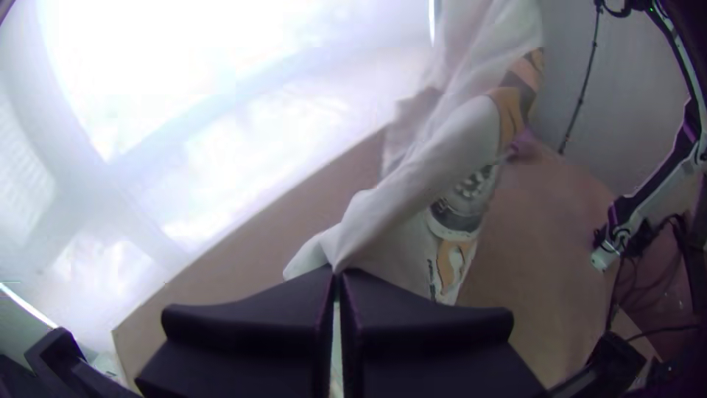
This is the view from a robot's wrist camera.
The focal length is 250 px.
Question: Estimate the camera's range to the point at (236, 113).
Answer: 60.2 centimeters.

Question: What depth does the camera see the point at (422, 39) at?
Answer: 85.8 centimeters.

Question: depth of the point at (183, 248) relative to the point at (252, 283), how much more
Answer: 25.3 centimeters.

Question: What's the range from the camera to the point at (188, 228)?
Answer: 67.7 centimeters.

